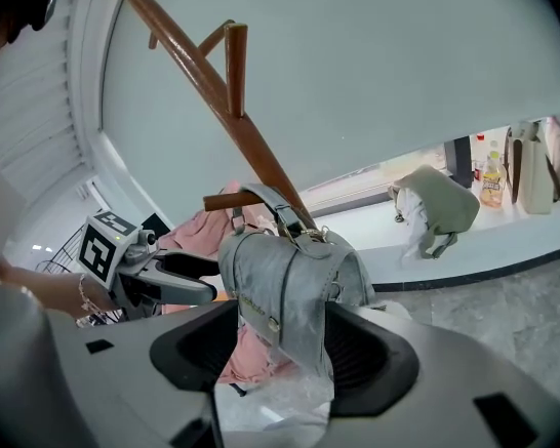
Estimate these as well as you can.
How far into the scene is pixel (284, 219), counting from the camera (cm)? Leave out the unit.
14.1
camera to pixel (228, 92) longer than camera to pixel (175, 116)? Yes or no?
no
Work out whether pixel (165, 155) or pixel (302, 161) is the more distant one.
pixel (165, 155)
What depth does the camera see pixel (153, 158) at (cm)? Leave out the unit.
106.4
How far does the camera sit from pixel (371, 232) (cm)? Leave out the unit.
60.8
